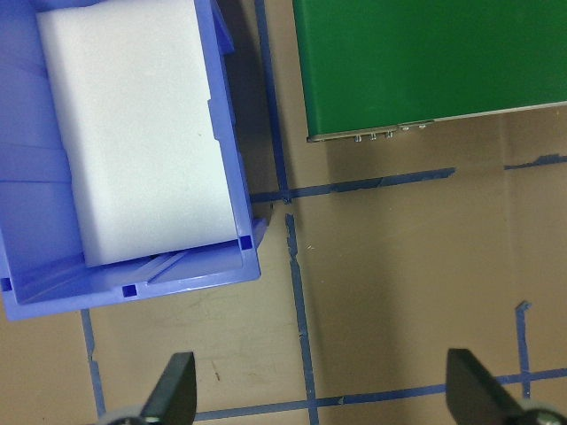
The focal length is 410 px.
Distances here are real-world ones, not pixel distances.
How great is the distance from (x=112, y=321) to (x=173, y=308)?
0.072m

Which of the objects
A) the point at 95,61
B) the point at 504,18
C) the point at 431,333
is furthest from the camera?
the point at 431,333

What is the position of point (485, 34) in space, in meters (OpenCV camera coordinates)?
(0.174, -0.157, 0.359)

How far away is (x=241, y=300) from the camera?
0.456 meters

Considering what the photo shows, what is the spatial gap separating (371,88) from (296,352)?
11.44 inches

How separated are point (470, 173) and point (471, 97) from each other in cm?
10.0

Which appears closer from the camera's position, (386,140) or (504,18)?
(504,18)

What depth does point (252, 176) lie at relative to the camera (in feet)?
1.459

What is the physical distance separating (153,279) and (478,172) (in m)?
0.343

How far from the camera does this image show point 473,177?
1.434 ft

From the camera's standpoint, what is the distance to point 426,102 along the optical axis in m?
0.365

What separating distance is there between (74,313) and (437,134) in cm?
44.7

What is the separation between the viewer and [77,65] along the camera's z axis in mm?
403

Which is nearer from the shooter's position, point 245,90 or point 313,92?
point 313,92

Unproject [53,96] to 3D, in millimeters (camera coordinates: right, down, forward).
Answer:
(-231, -115, 405)

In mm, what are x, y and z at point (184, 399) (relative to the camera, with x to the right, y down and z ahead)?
(-32, 58, 127)

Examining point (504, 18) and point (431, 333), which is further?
point (431, 333)

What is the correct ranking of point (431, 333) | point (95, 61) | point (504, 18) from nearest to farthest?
point (504, 18)
point (95, 61)
point (431, 333)

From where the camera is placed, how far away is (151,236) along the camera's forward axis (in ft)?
1.349

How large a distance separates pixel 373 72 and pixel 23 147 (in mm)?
312

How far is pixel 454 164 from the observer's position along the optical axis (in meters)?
0.436

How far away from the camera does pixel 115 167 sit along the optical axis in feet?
1.338

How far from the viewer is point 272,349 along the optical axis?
18.08 inches
